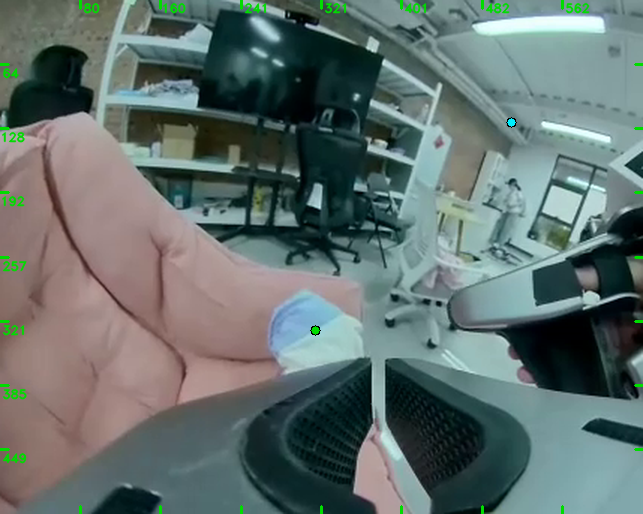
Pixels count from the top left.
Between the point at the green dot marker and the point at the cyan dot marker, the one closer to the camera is the point at the green dot marker.
